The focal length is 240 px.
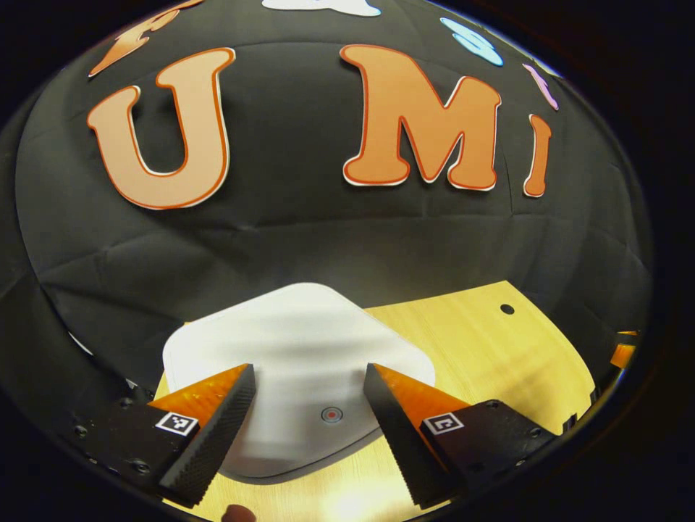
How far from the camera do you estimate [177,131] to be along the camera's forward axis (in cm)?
24.0

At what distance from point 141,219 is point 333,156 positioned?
377 millimetres

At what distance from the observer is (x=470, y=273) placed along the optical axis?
628mm

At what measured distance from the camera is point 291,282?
48.2 cm

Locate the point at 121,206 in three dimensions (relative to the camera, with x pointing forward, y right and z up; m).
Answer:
(0.268, -0.417, 0.125)

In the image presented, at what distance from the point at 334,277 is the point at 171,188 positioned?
0.38 m

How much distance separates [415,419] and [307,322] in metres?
0.17

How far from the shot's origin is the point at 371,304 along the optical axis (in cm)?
59.2

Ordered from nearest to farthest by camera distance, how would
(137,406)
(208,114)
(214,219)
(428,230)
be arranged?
(137,406)
(208,114)
(214,219)
(428,230)

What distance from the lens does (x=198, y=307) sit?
18.59 inches

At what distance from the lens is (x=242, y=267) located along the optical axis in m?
0.43

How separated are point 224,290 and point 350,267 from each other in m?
0.29

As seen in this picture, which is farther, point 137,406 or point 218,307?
point 218,307

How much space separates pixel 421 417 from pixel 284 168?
0.37 m

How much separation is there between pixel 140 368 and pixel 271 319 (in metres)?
0.73

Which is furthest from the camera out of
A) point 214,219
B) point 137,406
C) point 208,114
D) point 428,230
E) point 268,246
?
point 428,230

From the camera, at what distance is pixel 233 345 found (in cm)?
19.2

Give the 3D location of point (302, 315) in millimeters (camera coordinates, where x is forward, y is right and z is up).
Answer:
(239, -46, -67)

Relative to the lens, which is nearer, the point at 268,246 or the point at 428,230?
the point at 268,246

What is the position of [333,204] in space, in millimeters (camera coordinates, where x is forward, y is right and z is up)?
(388, -22, 111)

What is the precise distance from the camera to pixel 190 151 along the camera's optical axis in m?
0.26

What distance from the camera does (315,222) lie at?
1.321ft

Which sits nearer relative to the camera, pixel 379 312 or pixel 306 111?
pixel 306 111
